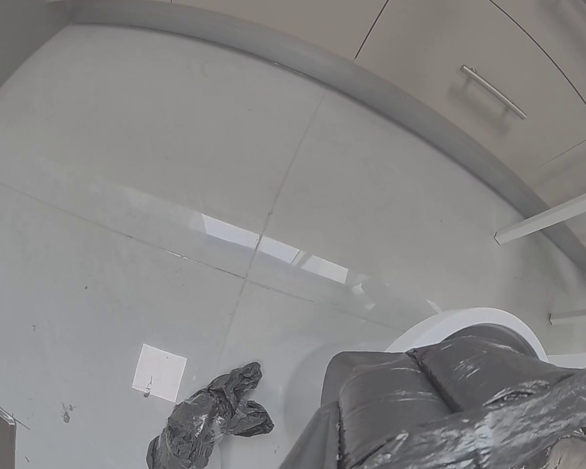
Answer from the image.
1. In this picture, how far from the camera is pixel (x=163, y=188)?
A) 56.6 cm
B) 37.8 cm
B) 37.8 cm
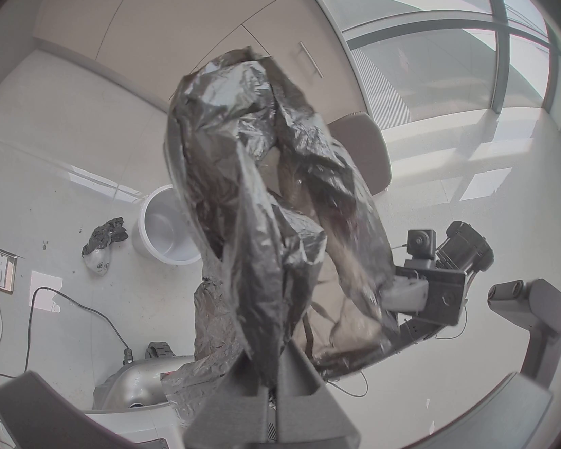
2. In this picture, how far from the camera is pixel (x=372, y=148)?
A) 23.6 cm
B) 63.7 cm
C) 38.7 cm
B) 63.7 cm
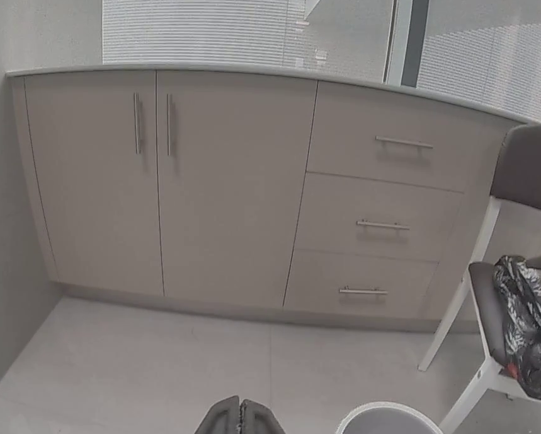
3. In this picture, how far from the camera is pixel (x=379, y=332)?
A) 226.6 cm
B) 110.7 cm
B) 110.7 cm
